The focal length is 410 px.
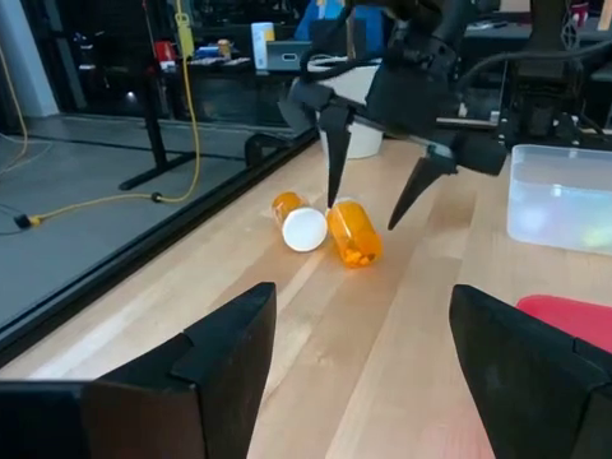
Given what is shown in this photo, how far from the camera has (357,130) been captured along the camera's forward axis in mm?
630

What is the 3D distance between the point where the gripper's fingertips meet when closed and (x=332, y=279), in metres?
0.269

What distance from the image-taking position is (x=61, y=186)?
271.8 centimetres

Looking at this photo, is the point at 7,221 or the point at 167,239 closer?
the point at 167,239

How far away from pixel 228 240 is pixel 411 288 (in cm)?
20.0

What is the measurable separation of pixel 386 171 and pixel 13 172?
321.2cm

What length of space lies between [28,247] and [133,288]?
2.043 meters

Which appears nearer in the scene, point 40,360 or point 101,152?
point 40,360

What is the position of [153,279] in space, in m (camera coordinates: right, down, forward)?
(-0.140, 0.047, 0.388)

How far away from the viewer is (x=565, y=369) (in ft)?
0.199

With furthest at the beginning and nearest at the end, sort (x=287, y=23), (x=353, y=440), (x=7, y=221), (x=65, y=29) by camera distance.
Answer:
(x=65, y=29)
(x=7, y=221)
(x=287, y=23)
(x=353, y=440)

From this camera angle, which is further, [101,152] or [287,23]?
[101,152]

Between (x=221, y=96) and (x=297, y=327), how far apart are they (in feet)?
11.379

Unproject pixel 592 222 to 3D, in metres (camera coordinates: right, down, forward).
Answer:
(0.270, -0.007, 0.372)

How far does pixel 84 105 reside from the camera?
403.8 centimetres

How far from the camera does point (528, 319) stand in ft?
0.263

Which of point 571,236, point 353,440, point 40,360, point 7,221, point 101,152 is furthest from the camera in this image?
point 101,152

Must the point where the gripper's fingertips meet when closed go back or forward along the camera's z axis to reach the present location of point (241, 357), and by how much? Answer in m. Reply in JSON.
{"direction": "back", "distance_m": 0.031}

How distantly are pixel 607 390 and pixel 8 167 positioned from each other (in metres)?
3.764

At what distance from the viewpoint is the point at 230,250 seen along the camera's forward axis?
1.404ft

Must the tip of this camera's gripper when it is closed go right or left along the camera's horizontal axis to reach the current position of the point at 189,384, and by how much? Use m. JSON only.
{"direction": "left", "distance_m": 0.033}

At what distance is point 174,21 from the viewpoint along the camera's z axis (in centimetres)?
228.2

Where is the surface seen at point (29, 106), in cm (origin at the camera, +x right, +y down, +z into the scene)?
(-253.2, -113.0, 391.5)

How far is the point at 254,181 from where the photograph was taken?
1.887ft

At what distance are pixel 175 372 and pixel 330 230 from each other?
1.159 feet

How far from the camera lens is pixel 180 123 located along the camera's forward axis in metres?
3.690

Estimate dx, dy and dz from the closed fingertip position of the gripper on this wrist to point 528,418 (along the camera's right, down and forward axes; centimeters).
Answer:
(2.3, 1.3, -3.9)
